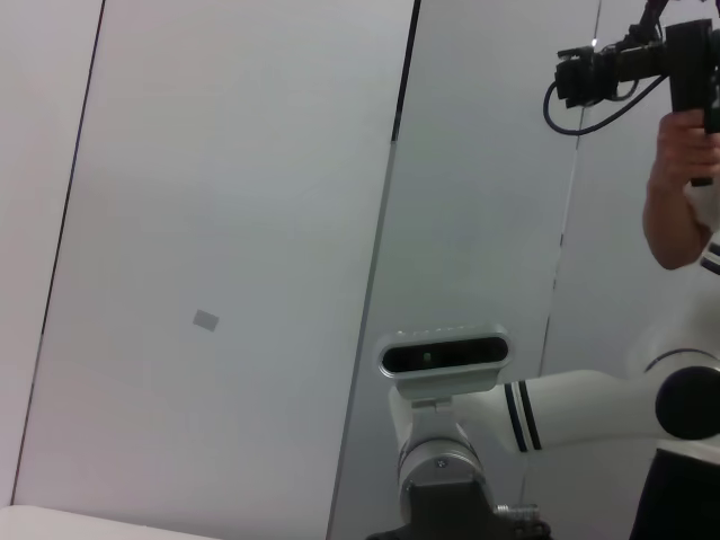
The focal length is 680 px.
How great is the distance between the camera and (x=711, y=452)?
0.82m

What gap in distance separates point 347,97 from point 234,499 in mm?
541

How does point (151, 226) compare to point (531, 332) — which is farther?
point (531, 332)

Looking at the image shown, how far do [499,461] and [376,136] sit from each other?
0.80 metres

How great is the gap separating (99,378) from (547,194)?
0.96 metres

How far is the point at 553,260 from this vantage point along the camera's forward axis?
4.699ft

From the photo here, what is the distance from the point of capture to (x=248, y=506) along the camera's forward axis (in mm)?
881

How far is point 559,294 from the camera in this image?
1.43 metres

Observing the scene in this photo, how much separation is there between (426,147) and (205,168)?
25.74 inches

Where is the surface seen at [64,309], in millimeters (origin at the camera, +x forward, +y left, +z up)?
(864, 370, -50)

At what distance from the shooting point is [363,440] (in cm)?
135.9

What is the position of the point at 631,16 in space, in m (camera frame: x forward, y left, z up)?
(1.432, -0.556, 0.521)

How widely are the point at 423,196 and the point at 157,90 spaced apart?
0.68m

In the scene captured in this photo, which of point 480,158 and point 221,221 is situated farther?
point 480,158

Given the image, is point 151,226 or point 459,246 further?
point 459,246

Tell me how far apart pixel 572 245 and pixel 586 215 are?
6.8cm

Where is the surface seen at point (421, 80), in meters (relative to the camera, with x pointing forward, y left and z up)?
(1.438, -0.129, 0.395)

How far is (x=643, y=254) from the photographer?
4.738 feet

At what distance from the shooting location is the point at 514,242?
4.684 feet

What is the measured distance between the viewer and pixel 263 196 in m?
0.89

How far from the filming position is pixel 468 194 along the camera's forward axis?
1427mm
